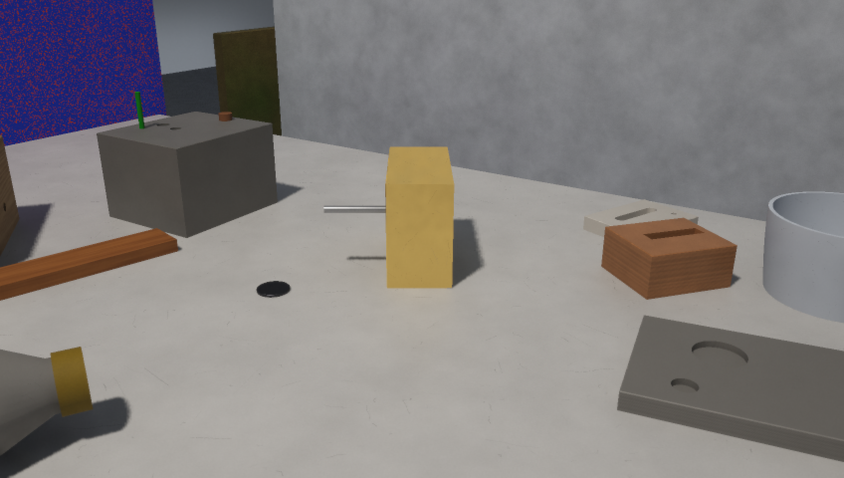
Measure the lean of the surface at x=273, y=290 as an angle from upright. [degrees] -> 88°
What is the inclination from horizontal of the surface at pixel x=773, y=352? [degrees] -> 0°
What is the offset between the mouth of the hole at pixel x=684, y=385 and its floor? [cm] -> 0.4 centimetres
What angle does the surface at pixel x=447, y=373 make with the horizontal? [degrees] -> 0°
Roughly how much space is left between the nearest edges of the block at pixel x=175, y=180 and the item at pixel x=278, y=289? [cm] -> 11.9 centimetres
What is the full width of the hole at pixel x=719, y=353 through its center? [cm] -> 2.9 centimetres
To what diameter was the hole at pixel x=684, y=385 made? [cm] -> 1.4 centimetres
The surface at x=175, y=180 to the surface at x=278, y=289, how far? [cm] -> 14.6 centimetres
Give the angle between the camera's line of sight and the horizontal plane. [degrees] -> 21°
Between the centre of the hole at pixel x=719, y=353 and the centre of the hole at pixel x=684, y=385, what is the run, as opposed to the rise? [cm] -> 4.3 centimetres
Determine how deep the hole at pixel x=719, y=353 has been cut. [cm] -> 0.4 centimetres
